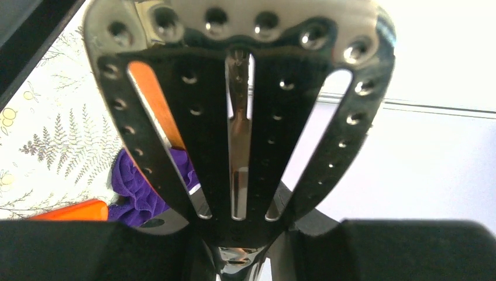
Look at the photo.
**gap between jaw tips and the purple cloth @ <143, 205>? A rough figure will do.**
Around 13 inches

